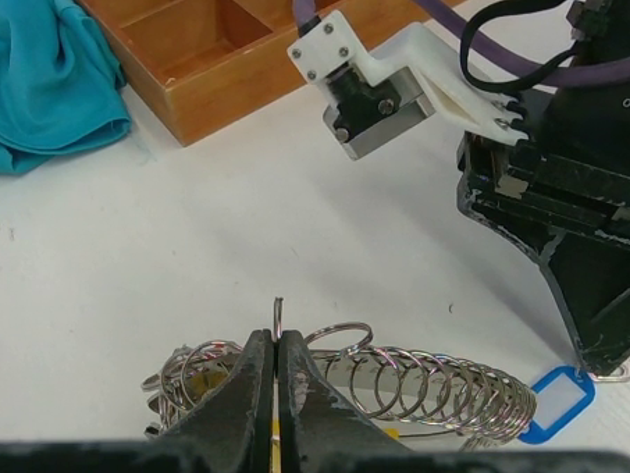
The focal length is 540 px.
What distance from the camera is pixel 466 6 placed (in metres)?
0.46

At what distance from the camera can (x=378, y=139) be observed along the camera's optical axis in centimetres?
20.7

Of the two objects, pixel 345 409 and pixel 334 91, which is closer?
pixel 345 409

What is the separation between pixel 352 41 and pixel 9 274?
25.3 cm

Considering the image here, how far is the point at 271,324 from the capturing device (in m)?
0.29

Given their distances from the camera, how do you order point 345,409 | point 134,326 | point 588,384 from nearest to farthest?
1. point 345,409
2. point 588,384
3. point 134,326

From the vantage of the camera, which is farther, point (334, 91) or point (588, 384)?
point (588, 384)

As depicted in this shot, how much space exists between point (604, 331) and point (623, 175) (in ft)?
0.28

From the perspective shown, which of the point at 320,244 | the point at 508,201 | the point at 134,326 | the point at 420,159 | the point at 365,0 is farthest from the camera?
the point at 365,0

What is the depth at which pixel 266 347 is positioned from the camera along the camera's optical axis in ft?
0.42

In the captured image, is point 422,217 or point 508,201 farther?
point 422,217

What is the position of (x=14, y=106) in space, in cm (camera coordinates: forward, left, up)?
(35.8, 20.2, 8.8)

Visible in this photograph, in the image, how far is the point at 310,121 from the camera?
387 millimetres

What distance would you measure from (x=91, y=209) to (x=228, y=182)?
0.09m

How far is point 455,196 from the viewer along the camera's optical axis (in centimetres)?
33.9

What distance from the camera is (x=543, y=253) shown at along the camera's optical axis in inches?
8.27

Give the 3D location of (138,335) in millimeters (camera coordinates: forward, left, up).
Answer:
(290, 97, -54)

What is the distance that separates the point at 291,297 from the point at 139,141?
0.17 meters

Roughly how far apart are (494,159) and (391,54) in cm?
5.2

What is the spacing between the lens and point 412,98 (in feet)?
0.65

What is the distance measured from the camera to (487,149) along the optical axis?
0.21 meters

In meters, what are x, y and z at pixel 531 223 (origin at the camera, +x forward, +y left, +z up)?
(0.203, -0.079, 0.005)

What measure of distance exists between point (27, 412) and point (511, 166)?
0.834ft
